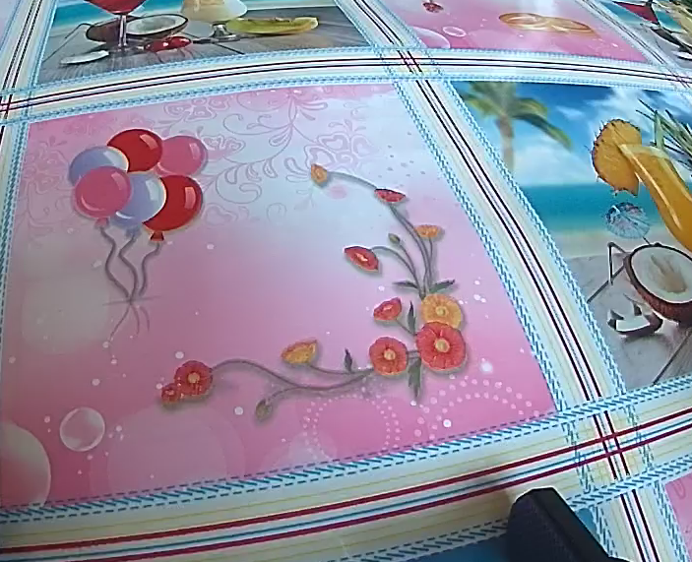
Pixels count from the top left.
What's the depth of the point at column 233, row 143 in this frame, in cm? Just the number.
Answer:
17.6
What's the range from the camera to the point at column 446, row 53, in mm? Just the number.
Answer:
227
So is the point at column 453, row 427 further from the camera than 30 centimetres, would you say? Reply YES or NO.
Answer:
NO
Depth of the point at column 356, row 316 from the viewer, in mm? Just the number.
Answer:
141
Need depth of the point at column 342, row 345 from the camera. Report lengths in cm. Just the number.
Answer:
13.5
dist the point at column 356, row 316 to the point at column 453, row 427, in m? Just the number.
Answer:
0.034
